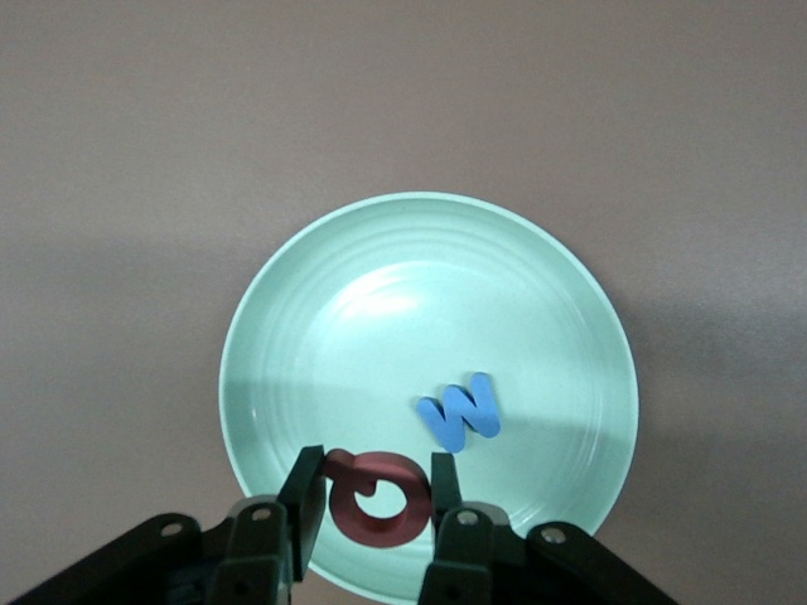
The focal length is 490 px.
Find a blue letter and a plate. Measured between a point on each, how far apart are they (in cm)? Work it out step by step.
Blue letter: at (460, 409), depth ≈ 24.5 cm
Plate: at (380, 316), depth ≈ 25.4 cm
Gap in the image plane ≈ 6.2 cm
Depth gap = 25.4 - 24.5 = 0.9 cm
Total distance = √(gap in the image plane² + depth gap²) = √(6.2² + 0.9²) = 6.3 cm
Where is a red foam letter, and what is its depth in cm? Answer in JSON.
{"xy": [387, 468], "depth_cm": 15.5}
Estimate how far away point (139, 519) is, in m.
0.285
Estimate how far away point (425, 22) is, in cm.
25.0
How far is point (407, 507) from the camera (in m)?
0.155
